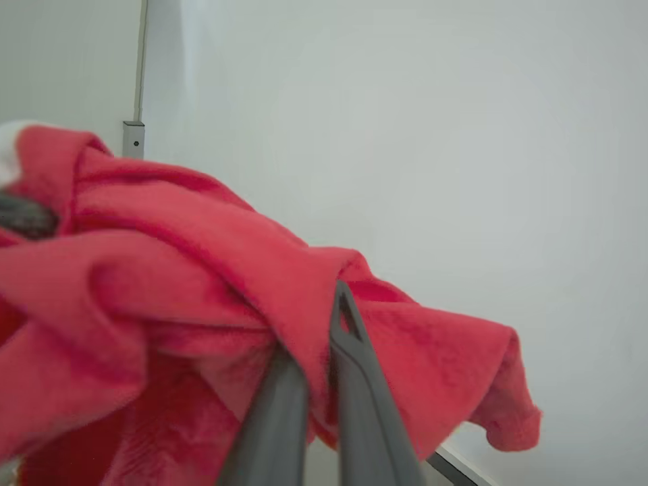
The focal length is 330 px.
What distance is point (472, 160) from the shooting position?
51.5cm

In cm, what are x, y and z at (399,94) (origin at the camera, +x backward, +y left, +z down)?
(-57.1, -12.6, -25.1)

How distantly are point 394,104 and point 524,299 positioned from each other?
385 mm

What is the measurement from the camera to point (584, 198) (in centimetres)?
43.2

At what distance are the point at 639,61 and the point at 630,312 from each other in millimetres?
313

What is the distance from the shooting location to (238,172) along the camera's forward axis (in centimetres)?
87.3

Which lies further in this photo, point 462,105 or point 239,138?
point 239,138

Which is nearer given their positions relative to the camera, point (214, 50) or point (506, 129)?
point (506, 129)

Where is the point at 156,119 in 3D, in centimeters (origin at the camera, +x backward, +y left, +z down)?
(-82.5, 41.2, -30.3)

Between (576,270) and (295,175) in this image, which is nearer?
(576,270)

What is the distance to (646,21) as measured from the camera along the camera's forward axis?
1.195 ft

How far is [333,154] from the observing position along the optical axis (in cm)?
67.6

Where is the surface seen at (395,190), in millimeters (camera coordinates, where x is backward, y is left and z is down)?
(-606, -128, -95)

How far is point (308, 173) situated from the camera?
0.728 m

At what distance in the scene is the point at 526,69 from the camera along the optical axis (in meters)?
0.451

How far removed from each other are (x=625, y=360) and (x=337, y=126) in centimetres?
59.8

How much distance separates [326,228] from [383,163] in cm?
18.8

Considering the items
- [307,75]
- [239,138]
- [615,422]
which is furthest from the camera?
[239,138]

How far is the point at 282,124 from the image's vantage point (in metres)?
0.748

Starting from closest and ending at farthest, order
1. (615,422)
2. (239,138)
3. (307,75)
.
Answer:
(615,422) → (307,75) → (239,138)

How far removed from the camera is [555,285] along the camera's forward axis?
468mm

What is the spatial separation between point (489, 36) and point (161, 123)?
734mm

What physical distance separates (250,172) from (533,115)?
61.4 centimetres
